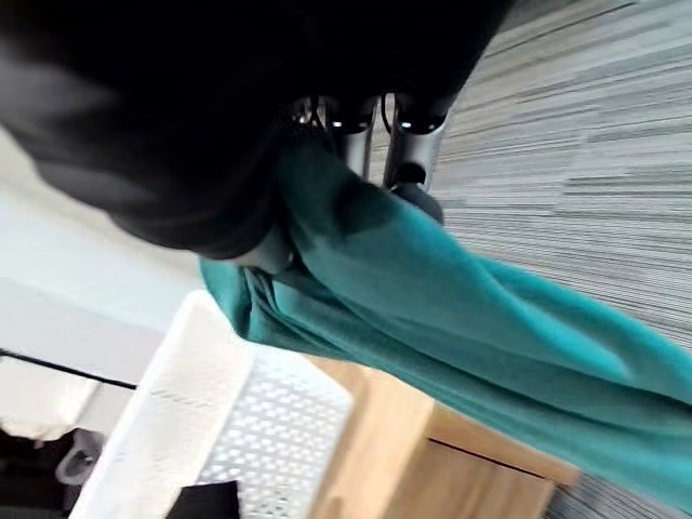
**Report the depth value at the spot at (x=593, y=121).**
91.4cm

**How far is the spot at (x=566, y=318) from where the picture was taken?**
8.5cm

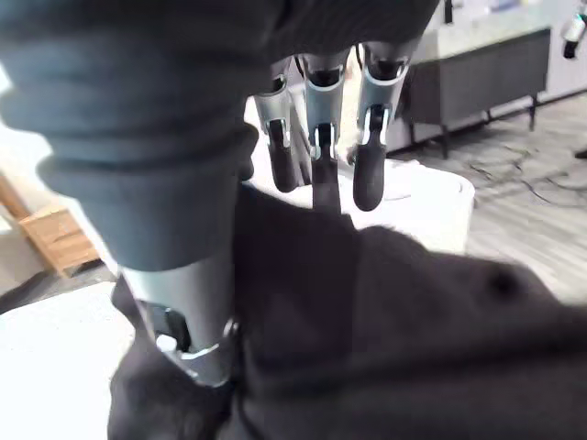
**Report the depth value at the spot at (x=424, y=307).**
8.3cm

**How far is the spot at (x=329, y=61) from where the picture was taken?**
11.8cm

